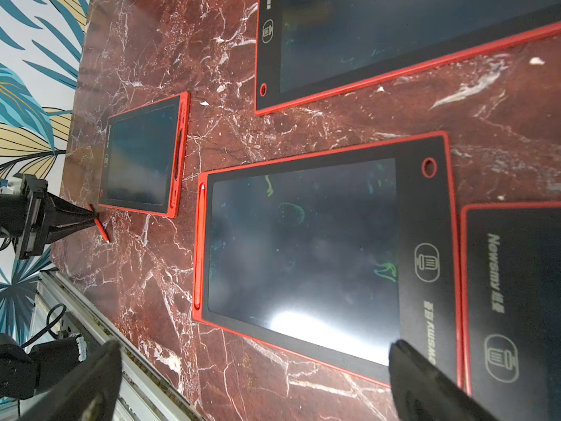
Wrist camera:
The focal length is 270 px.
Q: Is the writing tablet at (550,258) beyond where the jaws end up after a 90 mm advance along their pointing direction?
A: No.
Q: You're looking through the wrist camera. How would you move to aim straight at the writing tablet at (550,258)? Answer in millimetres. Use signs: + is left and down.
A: -140, -9
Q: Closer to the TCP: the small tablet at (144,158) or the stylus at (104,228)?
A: small tablet
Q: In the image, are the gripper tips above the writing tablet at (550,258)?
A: No.
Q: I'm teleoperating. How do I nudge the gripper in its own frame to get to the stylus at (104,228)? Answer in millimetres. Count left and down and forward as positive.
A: 247, 146, 311
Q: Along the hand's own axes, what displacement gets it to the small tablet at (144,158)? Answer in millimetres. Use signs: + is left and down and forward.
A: 154, 30, 295
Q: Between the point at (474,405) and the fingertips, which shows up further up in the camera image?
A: The fingertips.
